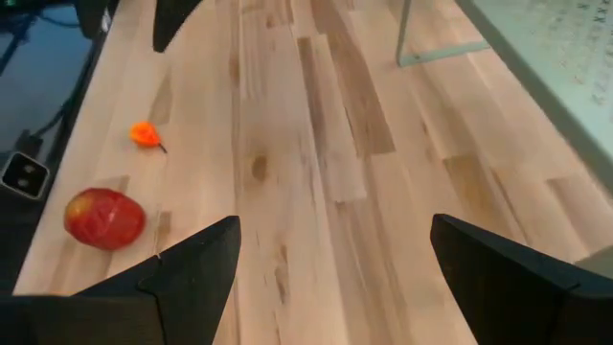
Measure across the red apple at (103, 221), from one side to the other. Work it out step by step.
Actual size ≈ 5.2 cm
Opposite edges: (95, 247), (113, 191)
Apparent size = √((113 - 95)² + (247 - 191)²) = 59 px
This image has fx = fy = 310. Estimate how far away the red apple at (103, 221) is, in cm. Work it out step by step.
Distance from the camera = focal length × actual size / apparent size = 310 × 5.2 / 59 = 27.3 cm
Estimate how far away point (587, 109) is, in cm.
16.8
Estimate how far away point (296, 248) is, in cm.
30.3
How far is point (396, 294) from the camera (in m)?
0.273
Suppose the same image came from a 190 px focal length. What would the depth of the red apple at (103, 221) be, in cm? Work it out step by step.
Distance from the camera = focal length × actual size / apparent size = 190 × 5.2 / 59 = 16.7 cm
